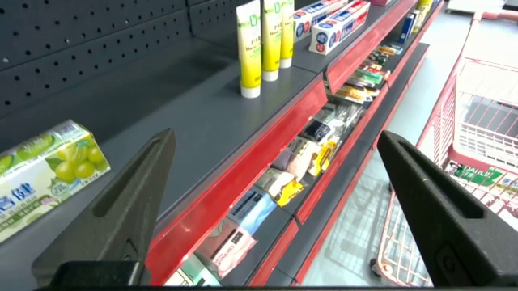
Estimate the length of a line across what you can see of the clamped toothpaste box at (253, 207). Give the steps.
Physical span ≈ 11.5 cm
Endpoints: (239, 225), (266, 193)
Apparent span = √((266 − 239)² + (225 − 193)²) = 42 px
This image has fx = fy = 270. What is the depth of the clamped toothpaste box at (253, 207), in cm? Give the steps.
Distance from the camera = focal length × physical span ÷ apparent span = 270 × 11.5 ÷ 42 = 73.9 cm
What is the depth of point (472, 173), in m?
0.67
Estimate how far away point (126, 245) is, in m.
0.08
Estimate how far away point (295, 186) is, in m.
0.80
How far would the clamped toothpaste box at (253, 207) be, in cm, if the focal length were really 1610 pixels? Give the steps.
Distance from the camera = focal length × physical span ÷ apparent span = 1610 × 11.5 ÷ 42 = 440.8 cm
